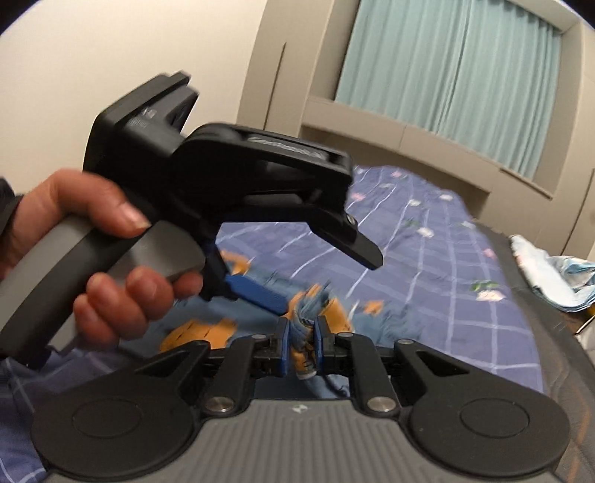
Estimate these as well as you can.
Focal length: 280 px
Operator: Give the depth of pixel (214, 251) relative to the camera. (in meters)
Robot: The estimated depth of pixel (214, 251) from the camera is 0.178 metres.
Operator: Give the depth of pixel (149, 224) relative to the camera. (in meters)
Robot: The estimated depth of pixel (149, 224) from the camera is 0.118 metres.
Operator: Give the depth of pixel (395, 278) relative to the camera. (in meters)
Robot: The estimated depth of pixel (395, 278) from the camera is 0.360 metres.
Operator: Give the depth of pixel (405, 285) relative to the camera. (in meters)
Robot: The estimated depth of pixel (405, 285) from the camera is 0.354 metres.
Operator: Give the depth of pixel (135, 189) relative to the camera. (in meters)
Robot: The estimated depth of pixel (135, 189) from the camera is 0.124 metres.
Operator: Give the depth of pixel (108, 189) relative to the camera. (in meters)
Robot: The estimated depth of pixel (108, 189) from the camera is 0.104 metres.
